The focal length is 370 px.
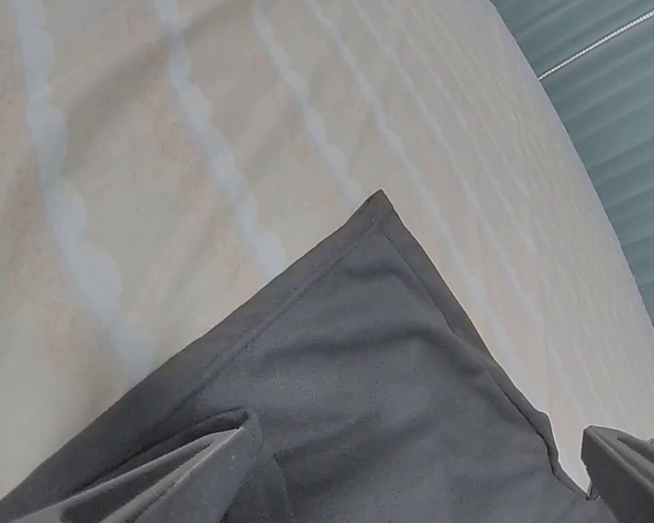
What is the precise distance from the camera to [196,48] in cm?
19.0

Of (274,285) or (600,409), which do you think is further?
(600,409)

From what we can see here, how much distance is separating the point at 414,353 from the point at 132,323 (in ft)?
0.48

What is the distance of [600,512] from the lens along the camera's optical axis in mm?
286

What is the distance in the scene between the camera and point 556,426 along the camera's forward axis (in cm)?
29.1

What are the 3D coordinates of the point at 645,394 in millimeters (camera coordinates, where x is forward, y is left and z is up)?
(604, -711, -317)

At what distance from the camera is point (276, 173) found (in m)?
0.20

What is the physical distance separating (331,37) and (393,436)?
0.30 meters

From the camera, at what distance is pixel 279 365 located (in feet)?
0.52

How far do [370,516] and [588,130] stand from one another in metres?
1.51

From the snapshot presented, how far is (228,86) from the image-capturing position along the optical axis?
0.646 feet

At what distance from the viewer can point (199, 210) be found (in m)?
0.17

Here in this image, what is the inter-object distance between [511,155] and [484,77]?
16.2 cm

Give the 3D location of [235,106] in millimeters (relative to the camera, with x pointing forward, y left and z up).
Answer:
(196, 53, 84)

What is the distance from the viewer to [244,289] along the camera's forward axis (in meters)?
0.17

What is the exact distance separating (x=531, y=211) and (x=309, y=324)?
38.7cm

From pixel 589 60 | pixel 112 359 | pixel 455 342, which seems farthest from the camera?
pixel 589 60

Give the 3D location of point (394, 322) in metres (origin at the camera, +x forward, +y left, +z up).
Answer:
(0.205, -0.038, -0.035)

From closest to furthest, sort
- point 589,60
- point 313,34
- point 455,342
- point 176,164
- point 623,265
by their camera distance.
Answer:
point 176,164
point 455,342
point 313,34
point 623,265
point 589,60

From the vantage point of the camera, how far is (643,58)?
0.88 metres

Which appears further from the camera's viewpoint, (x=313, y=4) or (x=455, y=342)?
(x=313, y=4)

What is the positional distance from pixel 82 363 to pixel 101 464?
0.04 meters

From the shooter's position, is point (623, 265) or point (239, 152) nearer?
point (239, 152)
